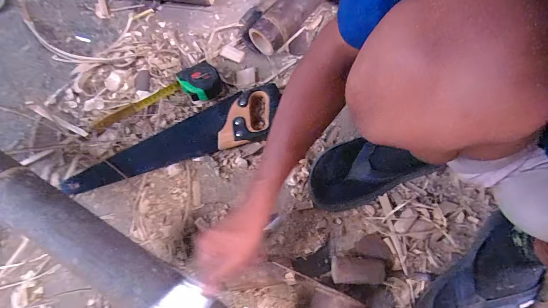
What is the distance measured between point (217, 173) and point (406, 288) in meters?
0.39

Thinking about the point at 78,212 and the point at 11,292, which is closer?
the point at 78,212

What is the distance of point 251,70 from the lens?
670 mm

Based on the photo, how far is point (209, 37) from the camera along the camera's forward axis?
71.0cm

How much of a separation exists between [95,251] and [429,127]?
1.442 ft

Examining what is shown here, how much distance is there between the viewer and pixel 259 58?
2.256 feet

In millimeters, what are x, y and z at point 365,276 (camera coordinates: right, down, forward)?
(146, 195, 475)

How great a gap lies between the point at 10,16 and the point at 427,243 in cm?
106.6

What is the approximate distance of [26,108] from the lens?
667 millimetres

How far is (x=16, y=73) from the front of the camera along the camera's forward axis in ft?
2.33

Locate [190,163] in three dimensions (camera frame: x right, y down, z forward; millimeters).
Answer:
(-164, 19, 603)

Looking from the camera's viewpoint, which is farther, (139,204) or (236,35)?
(236,35)

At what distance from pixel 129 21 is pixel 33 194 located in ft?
1.57

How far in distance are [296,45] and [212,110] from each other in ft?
0.79

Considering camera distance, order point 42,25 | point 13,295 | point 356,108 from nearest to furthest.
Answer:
point 356,108 → point 13,295 → point 42,25

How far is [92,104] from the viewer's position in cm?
65.8

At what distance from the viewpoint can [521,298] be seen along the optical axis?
0.43m

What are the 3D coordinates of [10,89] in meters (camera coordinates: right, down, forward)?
(-0.584, -0.144, 0.693)

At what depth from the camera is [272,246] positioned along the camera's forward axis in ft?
1.74

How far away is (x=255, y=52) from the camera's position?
695mm

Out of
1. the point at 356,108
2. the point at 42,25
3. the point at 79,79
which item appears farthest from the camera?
the point at 42,25

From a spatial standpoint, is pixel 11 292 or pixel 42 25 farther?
pixel 42 25

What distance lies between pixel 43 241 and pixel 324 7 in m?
0.71
